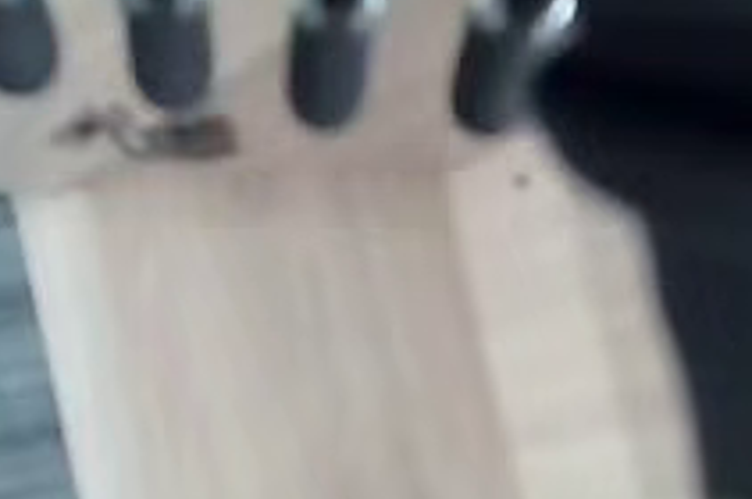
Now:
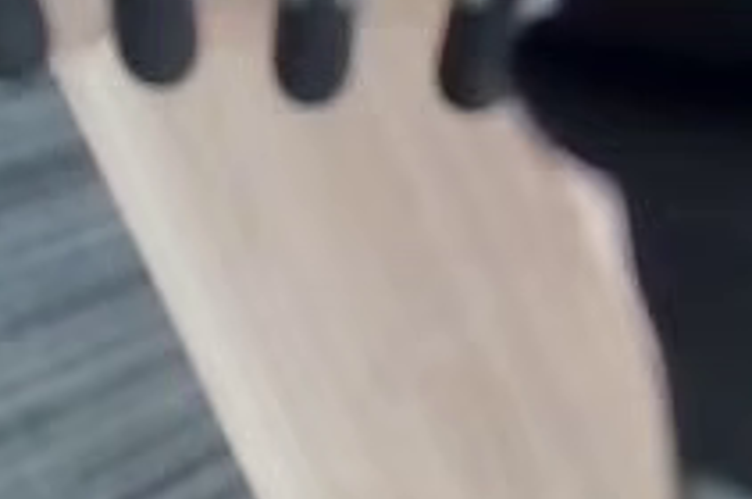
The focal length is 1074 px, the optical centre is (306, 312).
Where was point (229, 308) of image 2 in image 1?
[134, 486]
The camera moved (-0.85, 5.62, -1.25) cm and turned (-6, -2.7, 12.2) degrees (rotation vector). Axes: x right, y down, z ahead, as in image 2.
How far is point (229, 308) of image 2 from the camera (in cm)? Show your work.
In image 1: (134, 486)
Lens distortion: small
Corrected for the turn = (134, 486) rotated by (6, 2.7, -12.2) degrees = (215, 399)
Shift in y = 399 - 308 = 91 px
Pixels from centre = 399 - 312 = 87 px
Depth = (focal length * move down - pixels from centre * move ahead) / shift = (1074 * 5.62 - 87 * (-1.25)) / 91 = (6035.88 - (-108.75)) / 91 = 6144.63 / 91 = 67.5 cm
